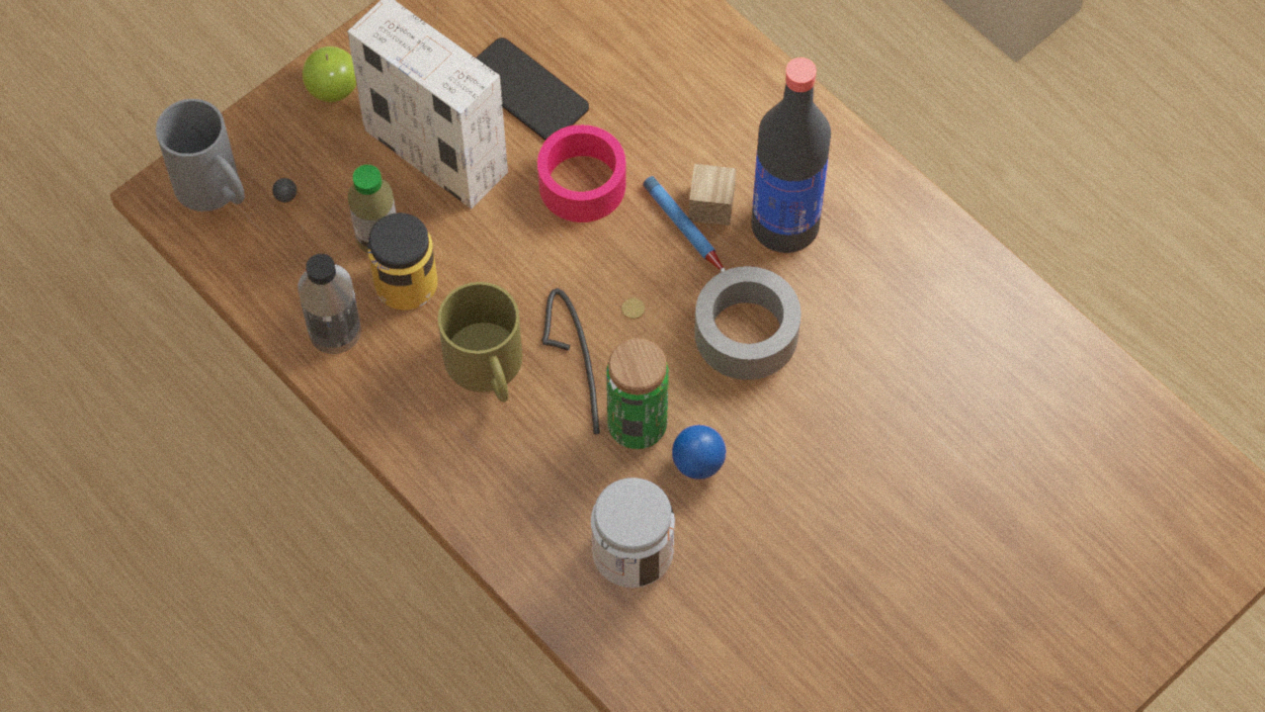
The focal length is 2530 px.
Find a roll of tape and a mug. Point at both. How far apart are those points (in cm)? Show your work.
Roll of tape: pixel (751, 292), depth ≈ 273.1 cm
Mug: pixel (199, 155), depth ≈ 270.9 cm
Gap across the image ≈ 61.0 cm
Depth gap = 273.1 − 270.9 = 2.2 cm
Total distance = √(gap across the image² + depth gap²) = √(61.0² + 2.2²) = 61.0 cm
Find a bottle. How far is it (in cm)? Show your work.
Pixel: (791, 165)
Edges: (757, 152), (827, 158)
Span in pixels = √((827 − 757)² + (158 − 152)²) = 70 px
Actual span ≈ 7.3 cm
Depth = focal length × actual span ÷ span in pixels = 2530 × 7.3 ÷ 70 = 263.8 cm
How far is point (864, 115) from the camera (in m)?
3.822
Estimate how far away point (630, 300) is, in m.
2.753
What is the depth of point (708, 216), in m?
2.786
